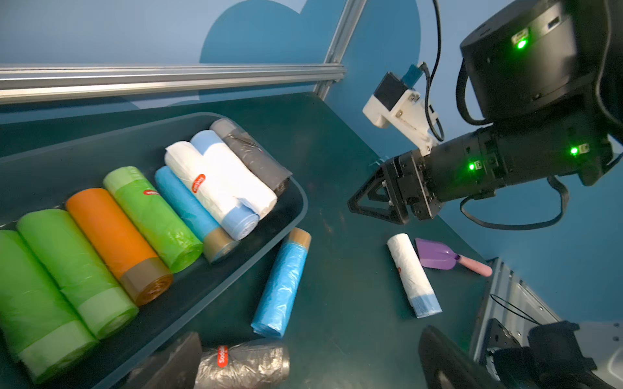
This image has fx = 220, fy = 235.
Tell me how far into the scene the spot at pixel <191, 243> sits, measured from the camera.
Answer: 26.4 centimeters.
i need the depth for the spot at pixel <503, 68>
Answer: 14.2 centimeters.
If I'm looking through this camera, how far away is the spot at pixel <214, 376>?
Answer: 21.6 centimeters.
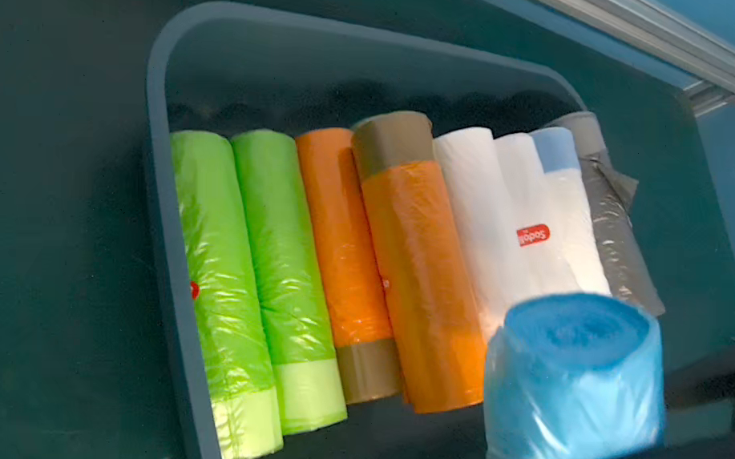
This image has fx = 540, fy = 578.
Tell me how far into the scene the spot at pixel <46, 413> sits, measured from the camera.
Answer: 22.7 centimeters.
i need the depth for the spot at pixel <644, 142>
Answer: 62.3 centimeters.
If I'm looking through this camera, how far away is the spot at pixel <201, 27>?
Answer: 24.3 centimeters.
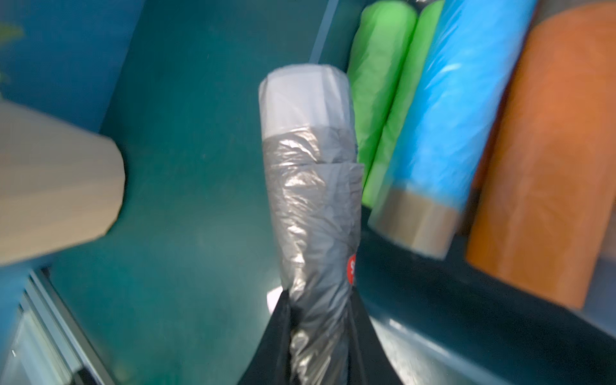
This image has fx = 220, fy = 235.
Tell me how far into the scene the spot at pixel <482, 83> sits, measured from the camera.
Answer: 10.7 centimeters.
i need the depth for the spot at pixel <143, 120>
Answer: 32.4 centimeters.
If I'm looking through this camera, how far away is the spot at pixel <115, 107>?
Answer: 35.2 centimeters.
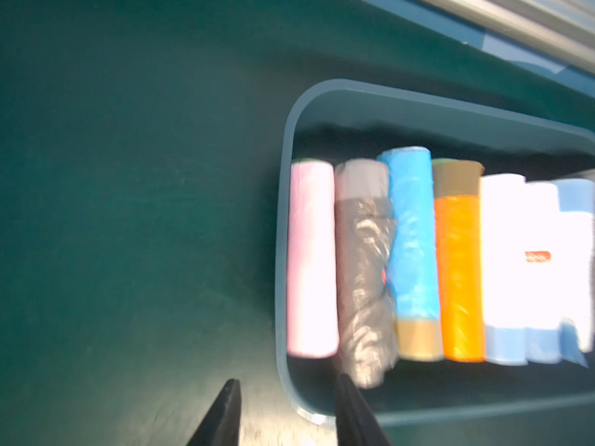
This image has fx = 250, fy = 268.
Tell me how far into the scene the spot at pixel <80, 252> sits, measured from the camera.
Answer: 20.1 centimeters.
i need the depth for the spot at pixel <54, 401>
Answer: 18.4 centimeters.
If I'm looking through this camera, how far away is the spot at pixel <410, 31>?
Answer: 31.1 centimeters.
